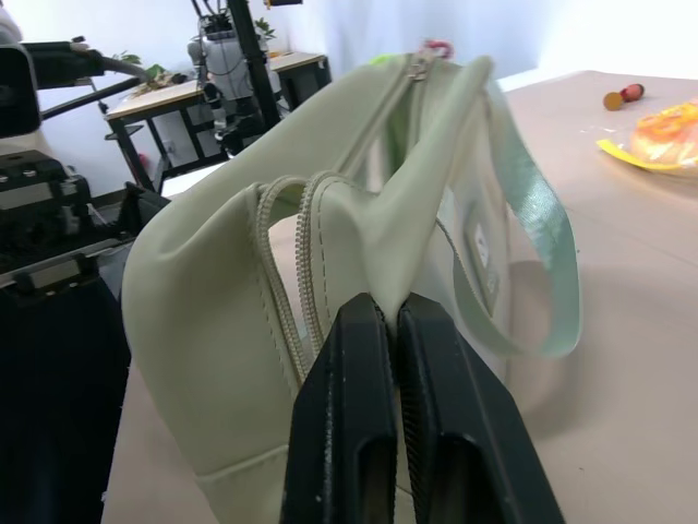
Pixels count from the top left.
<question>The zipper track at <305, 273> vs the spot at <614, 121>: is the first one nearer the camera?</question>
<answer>Yes</answer>
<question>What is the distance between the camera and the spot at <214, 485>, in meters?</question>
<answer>Approx. 0.126 m</answer>
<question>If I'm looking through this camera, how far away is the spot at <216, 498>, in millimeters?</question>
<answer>Approx. 128 mm</answer>
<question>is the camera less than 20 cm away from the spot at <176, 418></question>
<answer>Yes</answer>
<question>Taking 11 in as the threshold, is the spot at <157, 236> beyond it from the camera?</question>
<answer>No</answer>
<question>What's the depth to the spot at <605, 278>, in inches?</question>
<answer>Approx. 10.6 in</answer>
